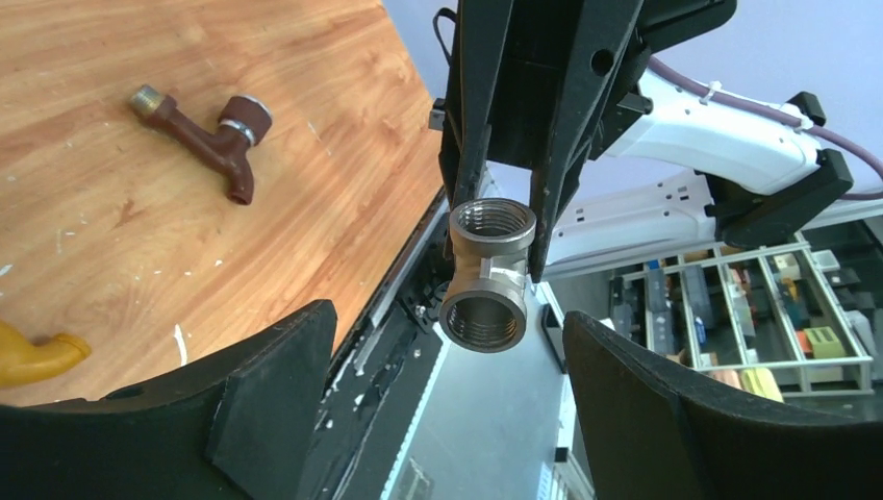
is the short grey fitting located at 482,249 thinner than 0.89 centimeters across
Return JSON. -> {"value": false}
Which is closest to the camera between the yellow faucet located at 31,364 and the reddish-brown faucet located at 219,148? Return JSON. -> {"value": "yellow faucet"}
From where this photo was taken, how far away is the short grey fitting located at 482,249? Answer in cm. Return JSON. -> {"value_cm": 13.0}
From the short grey fitting located at 482,249, how far is the reddish-brown faucet located at 219,148? Answer in cm. Return JSON. -> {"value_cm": 30.5}
